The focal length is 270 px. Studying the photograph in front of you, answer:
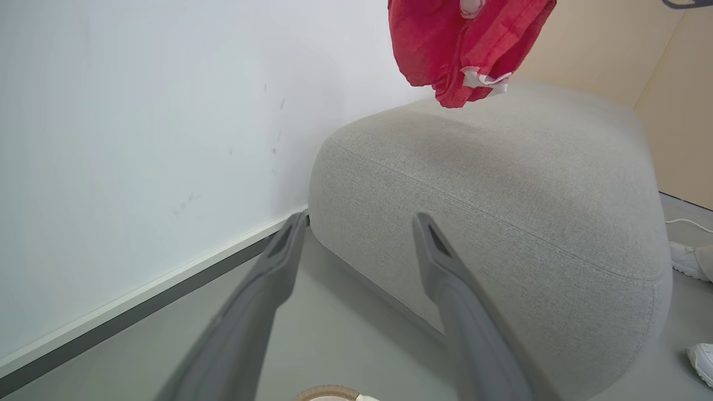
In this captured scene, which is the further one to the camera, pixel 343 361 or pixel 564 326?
pixel 343 361

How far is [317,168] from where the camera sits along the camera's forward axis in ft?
1.65

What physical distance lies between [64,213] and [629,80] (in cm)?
184.2

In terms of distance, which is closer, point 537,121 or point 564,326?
point 564,326

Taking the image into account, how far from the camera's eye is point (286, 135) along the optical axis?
58.0 centimetres

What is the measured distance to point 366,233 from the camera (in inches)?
18.03

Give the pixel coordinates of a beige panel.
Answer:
(669, 101)

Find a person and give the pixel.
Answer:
(687,261)

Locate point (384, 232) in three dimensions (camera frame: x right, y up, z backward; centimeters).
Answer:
(4.1, -3.4, -43.1)

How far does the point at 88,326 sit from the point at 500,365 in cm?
62.3

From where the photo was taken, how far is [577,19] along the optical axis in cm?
108.2

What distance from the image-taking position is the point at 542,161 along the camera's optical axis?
403 millimetres

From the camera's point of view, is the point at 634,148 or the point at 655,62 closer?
the point at 634,148

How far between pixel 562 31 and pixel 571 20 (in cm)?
4.7

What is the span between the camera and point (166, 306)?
527mm

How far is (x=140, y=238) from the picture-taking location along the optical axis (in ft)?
1.46

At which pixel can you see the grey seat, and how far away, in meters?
(502, 195), 0.354 meters

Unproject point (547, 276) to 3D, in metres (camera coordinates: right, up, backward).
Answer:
(0.221, -0.076, -0.310)

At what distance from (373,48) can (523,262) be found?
0.60 metres

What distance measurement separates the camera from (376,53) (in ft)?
2.21
